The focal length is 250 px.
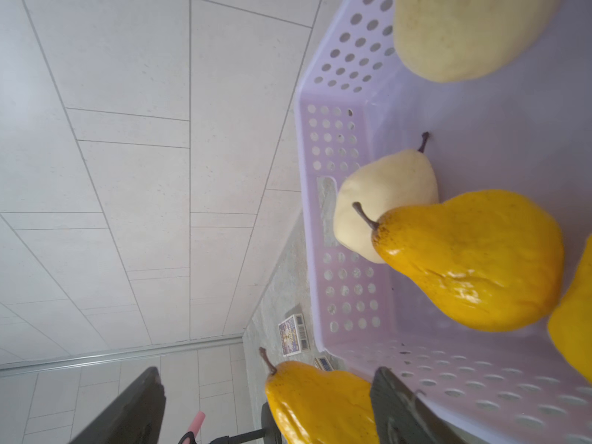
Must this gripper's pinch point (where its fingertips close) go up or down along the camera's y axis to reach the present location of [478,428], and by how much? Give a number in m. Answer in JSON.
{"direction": "down", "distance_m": 0.029}

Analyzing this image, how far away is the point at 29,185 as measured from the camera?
0.971 ft

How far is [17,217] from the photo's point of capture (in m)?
0.32

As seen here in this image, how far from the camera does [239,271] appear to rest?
0.60 meters

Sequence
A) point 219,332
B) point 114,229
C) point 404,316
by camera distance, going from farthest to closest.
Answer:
1. point 219,332
2. point 114,229
3. point 404,316

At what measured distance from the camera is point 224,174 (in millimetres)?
378

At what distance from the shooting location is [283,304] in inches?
21.06

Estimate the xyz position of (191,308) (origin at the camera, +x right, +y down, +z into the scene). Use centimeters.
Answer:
(-30.7, 23.5, 68.1)

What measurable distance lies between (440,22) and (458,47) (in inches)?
0.61

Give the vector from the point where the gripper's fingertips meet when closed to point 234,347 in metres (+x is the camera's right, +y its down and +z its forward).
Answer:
(-0.237, 0.412, 0.849)

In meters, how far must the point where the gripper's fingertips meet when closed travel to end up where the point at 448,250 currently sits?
0.11

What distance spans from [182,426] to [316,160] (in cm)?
94.0

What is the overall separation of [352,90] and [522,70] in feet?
0.44

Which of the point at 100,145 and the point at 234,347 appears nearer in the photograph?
the point at 100,145

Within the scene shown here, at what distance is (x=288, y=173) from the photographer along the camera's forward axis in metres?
0.41

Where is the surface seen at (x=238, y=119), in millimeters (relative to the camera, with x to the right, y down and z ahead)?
(-78, -123, 322)

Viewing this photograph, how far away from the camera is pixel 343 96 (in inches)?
10.98

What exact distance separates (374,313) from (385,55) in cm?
22.0

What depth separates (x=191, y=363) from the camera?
86.6cm

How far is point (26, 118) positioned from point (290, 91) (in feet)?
0.99

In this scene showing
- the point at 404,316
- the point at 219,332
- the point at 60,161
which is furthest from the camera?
the point at 219,332

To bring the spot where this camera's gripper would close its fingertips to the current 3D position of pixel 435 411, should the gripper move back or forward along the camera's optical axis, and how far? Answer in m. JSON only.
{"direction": "forward", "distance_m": 0.041}

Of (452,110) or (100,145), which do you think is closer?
(452,110)

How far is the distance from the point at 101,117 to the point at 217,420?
3.012 feet

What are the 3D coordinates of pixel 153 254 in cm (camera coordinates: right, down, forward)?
(-29.0, 6.1, 46.8)

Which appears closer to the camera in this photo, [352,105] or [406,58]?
[406,58]

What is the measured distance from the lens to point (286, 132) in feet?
1.17
